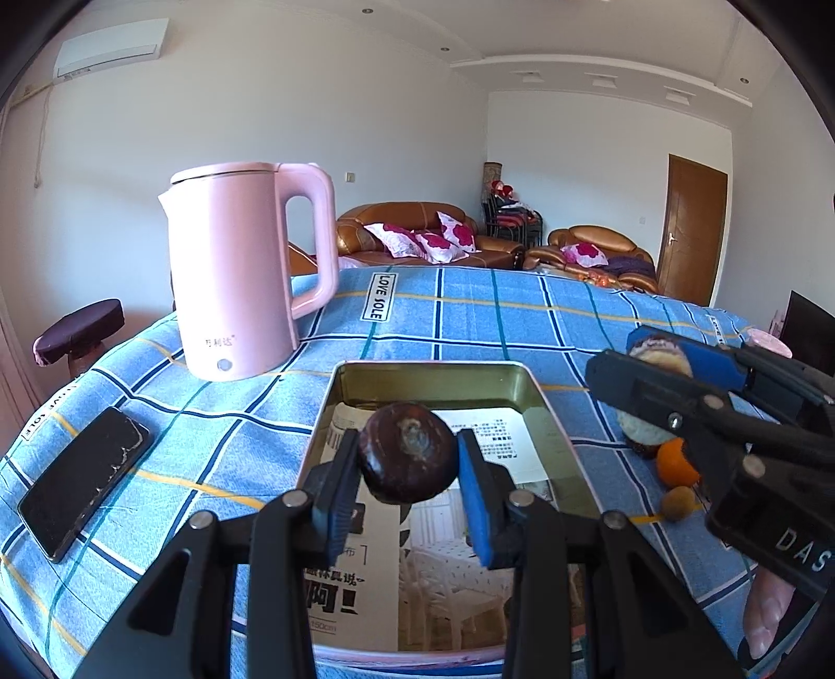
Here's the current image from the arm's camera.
<question>What distance separates the pink plastic kettle at (239, 307) from the orange fruit at (674, 453)?</question>
<answer>roughly 393 mm</answer>
<question>Planning a pinch grasp on the dark round fruit at (407, 446): how wide is it?</question>
<answer>roughly 34 mm</answer>
<question>Estimate depth: the dark round fruit at (407, 446).</question>
<answer>roughly 106 mm</answer>
